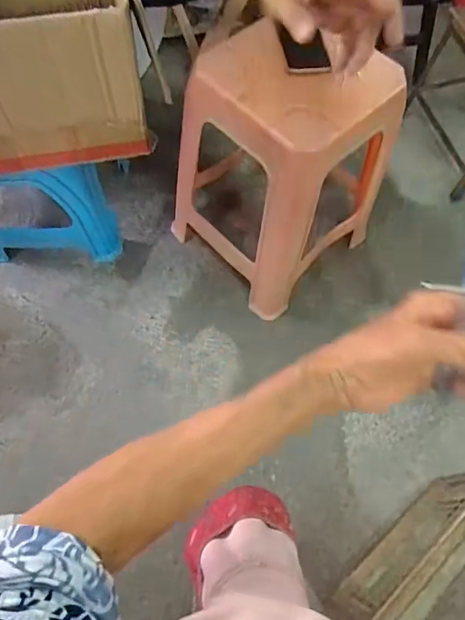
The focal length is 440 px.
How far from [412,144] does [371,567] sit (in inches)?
45.55

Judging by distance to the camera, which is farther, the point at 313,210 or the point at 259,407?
the point at 313,210

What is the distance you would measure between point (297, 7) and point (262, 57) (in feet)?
1.353

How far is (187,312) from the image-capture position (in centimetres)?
111.9

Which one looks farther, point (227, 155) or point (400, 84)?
point (227, 155)

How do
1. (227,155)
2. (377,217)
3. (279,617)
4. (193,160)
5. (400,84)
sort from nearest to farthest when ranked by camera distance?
(279,617) < (400,84) < (193,160) < (227,155) < (377,217)

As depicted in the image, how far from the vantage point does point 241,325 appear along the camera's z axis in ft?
4.029

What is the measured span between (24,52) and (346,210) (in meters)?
0.843

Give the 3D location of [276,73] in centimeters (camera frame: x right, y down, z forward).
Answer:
(7.2, -38.9, 72.7)

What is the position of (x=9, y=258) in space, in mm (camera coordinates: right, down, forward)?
(-556, -127, 1101)

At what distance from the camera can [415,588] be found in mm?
628

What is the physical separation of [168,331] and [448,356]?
2.847 feet

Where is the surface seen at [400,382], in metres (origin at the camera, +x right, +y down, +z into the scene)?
(0.101, 0.043, 0.264)

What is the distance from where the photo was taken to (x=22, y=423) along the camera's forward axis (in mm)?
961

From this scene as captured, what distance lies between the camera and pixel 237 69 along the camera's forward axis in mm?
740

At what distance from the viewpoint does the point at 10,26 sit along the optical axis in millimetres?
557

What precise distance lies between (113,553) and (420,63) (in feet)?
5.315

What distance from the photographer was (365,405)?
10.81 inches

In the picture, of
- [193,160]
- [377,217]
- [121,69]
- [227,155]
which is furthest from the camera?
[377,217]

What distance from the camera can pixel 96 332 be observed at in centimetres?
103.6

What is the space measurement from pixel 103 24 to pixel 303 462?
851mm

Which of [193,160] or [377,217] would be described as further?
[377,217]

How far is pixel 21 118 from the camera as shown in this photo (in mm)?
685
